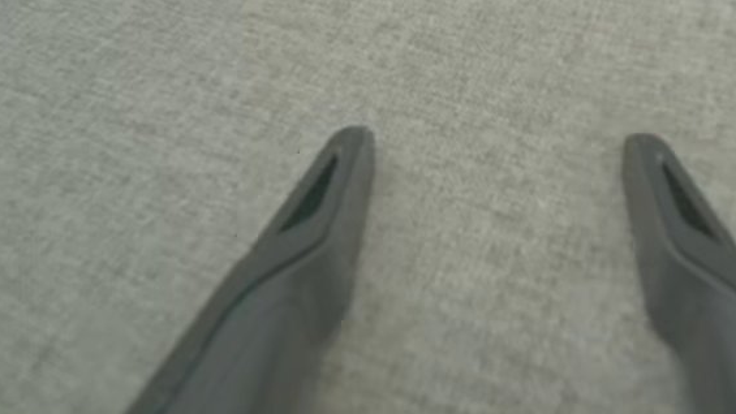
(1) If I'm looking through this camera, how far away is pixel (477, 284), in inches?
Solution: 3.4 in
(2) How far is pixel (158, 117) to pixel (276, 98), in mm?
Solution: 21 mm
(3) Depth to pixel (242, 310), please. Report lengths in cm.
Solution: 7.9 cm
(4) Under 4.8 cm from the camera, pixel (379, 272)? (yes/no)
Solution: No
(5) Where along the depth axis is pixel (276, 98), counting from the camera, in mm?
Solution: 114 mm
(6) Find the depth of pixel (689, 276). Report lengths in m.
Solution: 0.073 m
